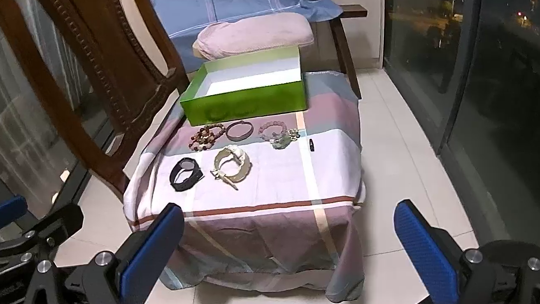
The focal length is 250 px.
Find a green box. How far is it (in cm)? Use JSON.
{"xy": [249, 93], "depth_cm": 51.1}
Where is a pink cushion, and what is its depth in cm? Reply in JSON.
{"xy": [222, 39], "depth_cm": 77.2}
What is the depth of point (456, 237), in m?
0.647
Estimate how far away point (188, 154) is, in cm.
49.0
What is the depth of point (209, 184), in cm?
41.8
